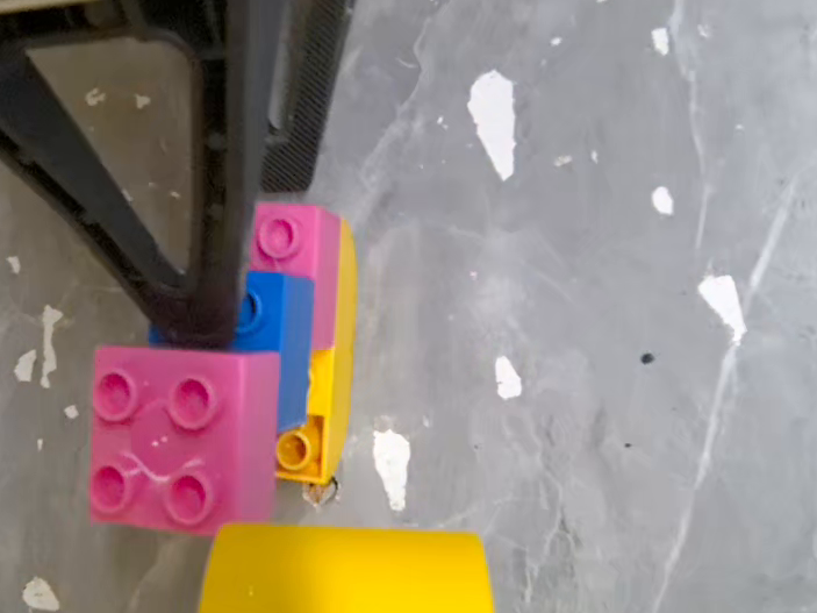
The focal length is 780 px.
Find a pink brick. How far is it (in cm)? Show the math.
Pixel: (180, 406)
Opposite edges: (92, 436), (275, 444)
Span in pixels = √((275 - 92)² + (444 - 436)²) = 183 px
Physical span ≈ 3.8 cm
Depth = focal length × physical span / span in pixels = 780 × 3.8 / 183 = 16.2 cm
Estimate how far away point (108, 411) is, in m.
0.159
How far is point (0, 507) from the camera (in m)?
0.248
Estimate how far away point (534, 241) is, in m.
0.202
